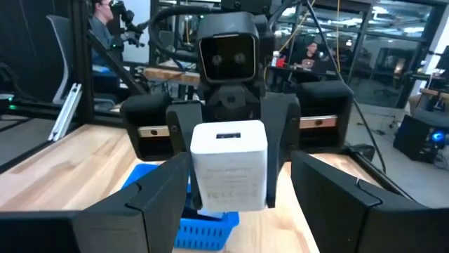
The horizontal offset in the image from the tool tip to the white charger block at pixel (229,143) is 0.008 meters to the left.
